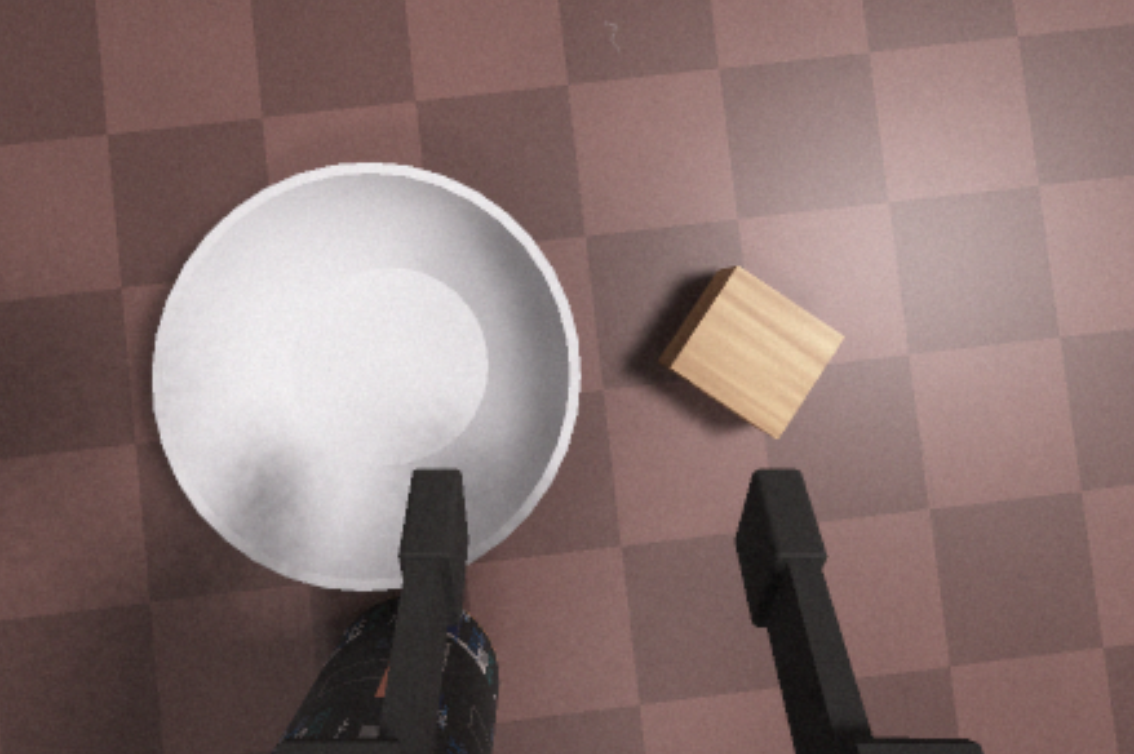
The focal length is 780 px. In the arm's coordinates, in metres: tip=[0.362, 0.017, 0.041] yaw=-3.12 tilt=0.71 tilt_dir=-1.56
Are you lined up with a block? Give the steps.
Block: at (750, 349)
Spot straight below the gripper: (573, 414)
Error right in the image ≈ 0.051 m
Error up in the image ≈ 0.023 m
Image right, in the arm's axes = (cos(yaw), sin(yaw)) = (cos(-3.12), sin(-3.12)) = (-1.000, -0.022)
Image up, in the arm's axes = (-sin(yaw), cos(yaw)) = (0.022, -1.000)
Move = error right * image right + error up * image up = 0.051 * (-1.000, -0.022) + 0.023 * (0.022, -1.000) = (-0.050, -0.024) m
Goal = tip + move = (0.362, 0.017) + (-0.050, -0.024) = (0.312, -0.007) m
Distance to move = sqrt((-0.050)^2 + (-0.024)^2) = 0.055 m
Lined up (within 0.02 m)? 0.055 >= 0.02, so no
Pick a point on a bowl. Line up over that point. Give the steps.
Bowl: at (362, 370)
Spot straight below the gripper: (573, 414)
Error right in the image ≈ -0.068 m
Error up in the image ≈ 0.014 m
Image right, in the arm's axes = (cos(yaw), sin(yaw)) = (cos(-3.12), sin(-3.12)) = (-1.000, -0.022)
Image up, in the arm's axes = (-sin(yaw), cos(yaw)) = (0.022, -1.000)
Move = error right * image right + error up * image up = -0.068 * (-1.000, -0.022) + 0.014 * (0.022, -1.000) = (0.068, -0.013) m
Goal = tip + move = (0.362, 0.017) + (0.068, -0.013) = (0.430, 0.004) m
Distance to move = sqrt(0.068^2 + (-0.013)^2) = 0.069 m
Lined up before the move (within 0.02 m)? 0.069 >= 0.02, so no
